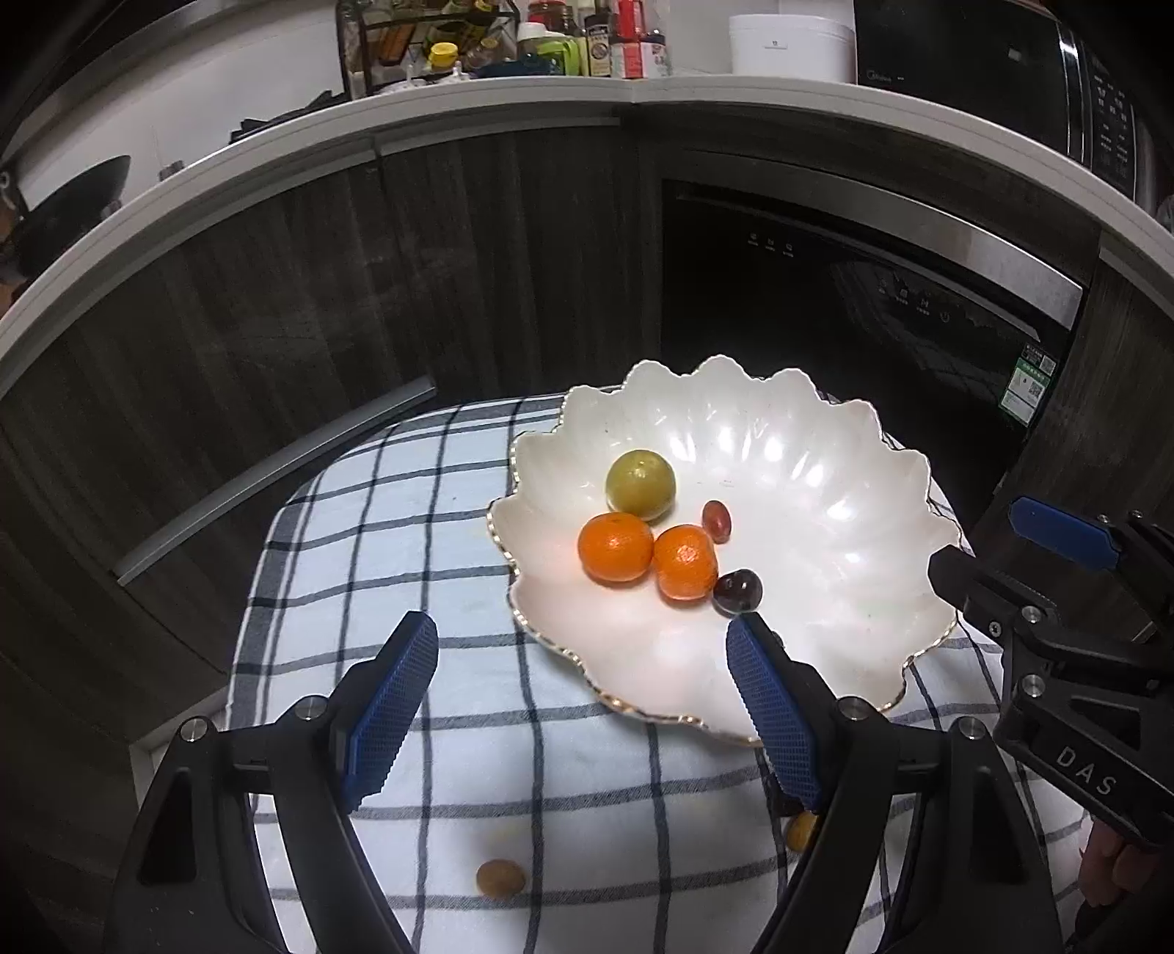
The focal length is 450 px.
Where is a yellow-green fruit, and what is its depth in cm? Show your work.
Pixel: (642, 485)
Opposite edges: (608, 472), (674, 494)
Size in the image = √((674 - 608)² + (494 - 472)²) = 70 px
Real size ≈ 4.6 cm
Depth = focal length × real size / size in the image = 450 × 4.6 / 70 = 29.6 cm
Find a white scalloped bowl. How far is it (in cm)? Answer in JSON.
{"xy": [837, 528], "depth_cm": 29.0}
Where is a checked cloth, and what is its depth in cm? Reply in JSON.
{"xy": [646, 839], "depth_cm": 17.8}
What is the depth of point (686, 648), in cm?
24.5
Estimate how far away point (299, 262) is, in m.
0.382
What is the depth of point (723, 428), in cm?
34.2
